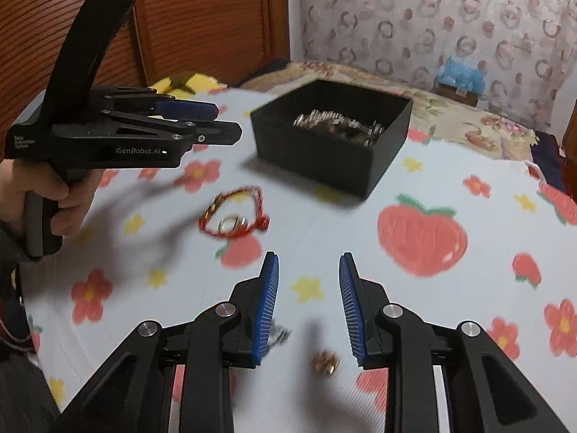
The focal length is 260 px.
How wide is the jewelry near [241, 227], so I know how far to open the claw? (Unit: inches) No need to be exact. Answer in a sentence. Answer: From the image, the width of the jewelry near [241, 227] is estimated at 2 inches.
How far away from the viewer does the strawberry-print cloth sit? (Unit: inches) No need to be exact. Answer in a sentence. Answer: In this image, the depth of the strawberry-print cloth is roughly 7 inches.
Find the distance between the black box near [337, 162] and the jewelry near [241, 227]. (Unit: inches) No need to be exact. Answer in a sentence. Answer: The jewelry near [241, 227] lies at a distance from the black box near [337, 162] of about 4 inches.
